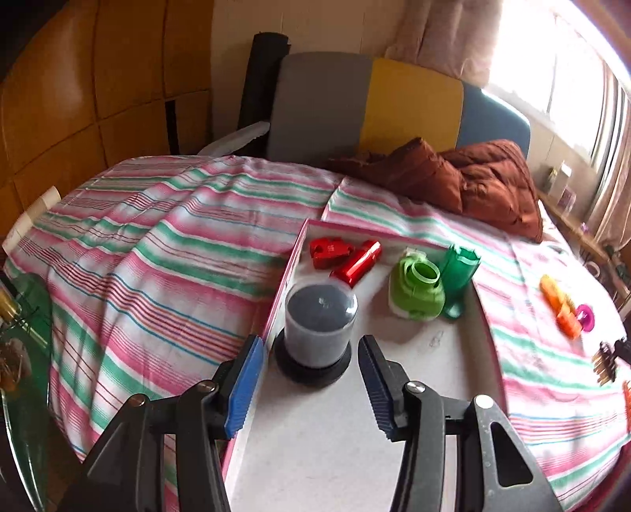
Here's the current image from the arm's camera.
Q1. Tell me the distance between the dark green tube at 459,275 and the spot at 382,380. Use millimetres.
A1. roughly 173 millimetres

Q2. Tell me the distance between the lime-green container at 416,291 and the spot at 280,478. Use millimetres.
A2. roughly 174 millimetres

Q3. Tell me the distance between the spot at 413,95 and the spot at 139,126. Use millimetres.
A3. roughly 1098 millimetres

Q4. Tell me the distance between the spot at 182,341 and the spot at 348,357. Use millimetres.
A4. roughly 137 millimetres

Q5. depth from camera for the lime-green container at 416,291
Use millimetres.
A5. roughly 187 millimetres

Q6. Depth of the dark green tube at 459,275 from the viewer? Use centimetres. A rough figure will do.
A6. roughly 20 centimetres

